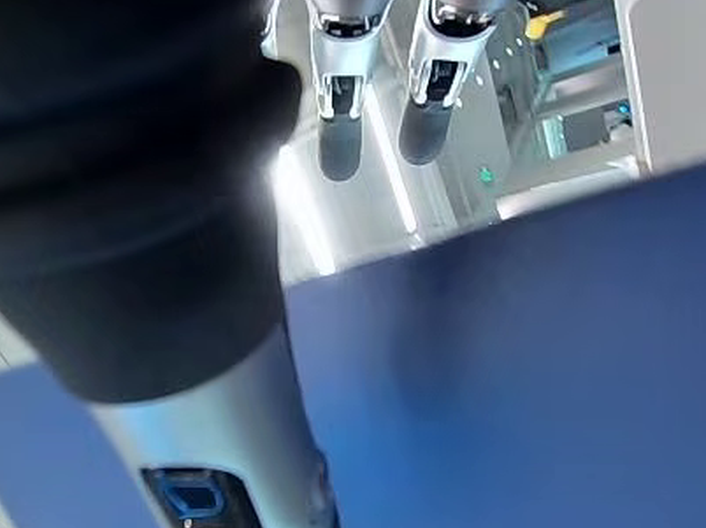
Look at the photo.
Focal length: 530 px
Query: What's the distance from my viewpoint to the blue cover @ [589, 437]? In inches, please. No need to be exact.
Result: About 4 in.
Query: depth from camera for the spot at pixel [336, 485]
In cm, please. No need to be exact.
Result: About 14 cm.
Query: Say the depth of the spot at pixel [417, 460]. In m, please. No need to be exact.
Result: About 0.13 m.
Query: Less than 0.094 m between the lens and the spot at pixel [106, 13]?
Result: Yes.
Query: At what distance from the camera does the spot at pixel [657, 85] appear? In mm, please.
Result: About 1061 mm.
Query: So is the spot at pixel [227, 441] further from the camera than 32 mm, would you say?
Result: Yes.
